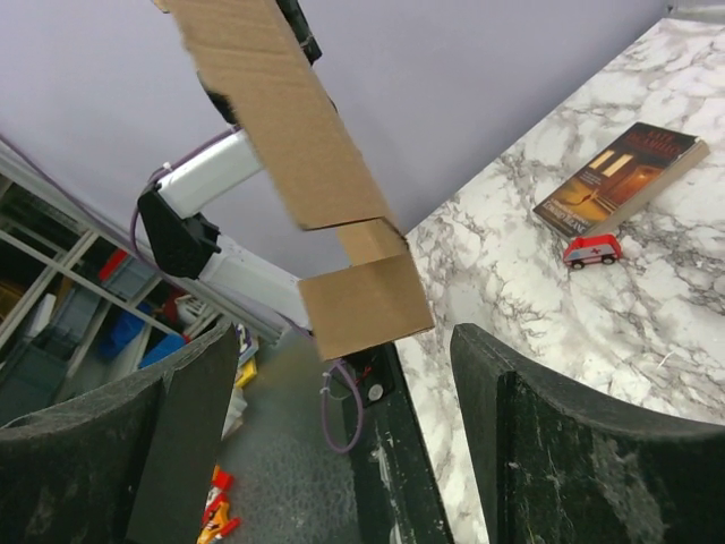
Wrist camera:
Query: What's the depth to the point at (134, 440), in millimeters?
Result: 79 millimeters
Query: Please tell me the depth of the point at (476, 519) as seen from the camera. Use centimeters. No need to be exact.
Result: 50 centimeters
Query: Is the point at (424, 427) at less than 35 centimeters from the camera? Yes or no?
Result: No
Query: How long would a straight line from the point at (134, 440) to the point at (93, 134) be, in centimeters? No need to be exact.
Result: 87 centimeters
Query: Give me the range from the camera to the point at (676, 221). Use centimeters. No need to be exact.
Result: 54 centimeters
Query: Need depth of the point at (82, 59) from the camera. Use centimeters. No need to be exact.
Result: 71 centimeters
